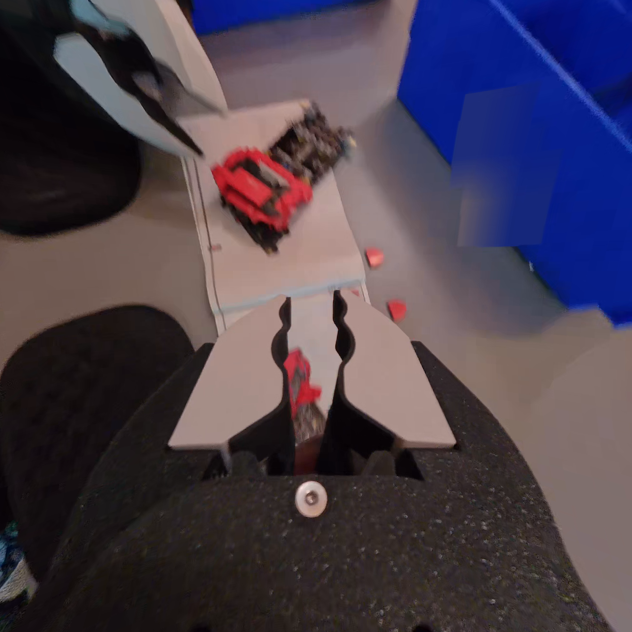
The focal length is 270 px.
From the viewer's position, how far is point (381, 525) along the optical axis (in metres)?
0.046

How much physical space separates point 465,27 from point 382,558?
0.287 metres

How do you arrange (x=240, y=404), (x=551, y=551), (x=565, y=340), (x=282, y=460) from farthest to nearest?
1. (x=565, y=340)
2. (x=282, y=460)
3. (x=240, y=404)
4. (x=551, y=551)

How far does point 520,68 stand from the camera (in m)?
0.165

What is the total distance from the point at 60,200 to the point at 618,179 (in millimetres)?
376

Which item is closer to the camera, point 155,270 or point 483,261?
point 155,270

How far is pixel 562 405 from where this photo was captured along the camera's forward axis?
0.720ft

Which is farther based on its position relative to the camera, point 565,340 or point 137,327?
point 565,340

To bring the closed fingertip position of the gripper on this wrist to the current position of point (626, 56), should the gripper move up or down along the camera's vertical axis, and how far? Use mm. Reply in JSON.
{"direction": "up", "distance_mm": 234}

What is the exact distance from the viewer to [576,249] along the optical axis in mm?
193

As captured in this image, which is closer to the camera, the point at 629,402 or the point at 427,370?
the point at 427,370

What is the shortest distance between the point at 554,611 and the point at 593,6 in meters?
0.460

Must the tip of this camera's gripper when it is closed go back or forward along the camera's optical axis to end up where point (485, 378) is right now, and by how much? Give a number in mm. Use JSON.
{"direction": "forward", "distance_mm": 76}

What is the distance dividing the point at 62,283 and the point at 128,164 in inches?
4.37

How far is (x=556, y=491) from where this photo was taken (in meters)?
0.206

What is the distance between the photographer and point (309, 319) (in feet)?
0.715

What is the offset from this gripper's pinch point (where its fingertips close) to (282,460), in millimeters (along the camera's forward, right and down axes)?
(45, -22, 113)

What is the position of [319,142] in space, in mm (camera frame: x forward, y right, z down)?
(240, 3, -157)

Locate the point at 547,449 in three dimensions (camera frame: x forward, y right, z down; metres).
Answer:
(0.212, 0.185, 0.107)

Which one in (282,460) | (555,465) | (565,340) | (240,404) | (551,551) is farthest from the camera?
(565,340)

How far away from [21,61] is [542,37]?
50.2 centimetres

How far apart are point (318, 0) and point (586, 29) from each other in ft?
0.878

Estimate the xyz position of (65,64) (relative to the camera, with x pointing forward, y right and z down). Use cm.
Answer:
(16.4, -15.5, -15.6)

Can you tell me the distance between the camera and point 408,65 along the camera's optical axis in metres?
0.238

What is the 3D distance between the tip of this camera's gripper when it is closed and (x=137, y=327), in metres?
0.137

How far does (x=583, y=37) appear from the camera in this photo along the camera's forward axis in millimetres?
266

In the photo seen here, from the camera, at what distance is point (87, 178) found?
21.0cm
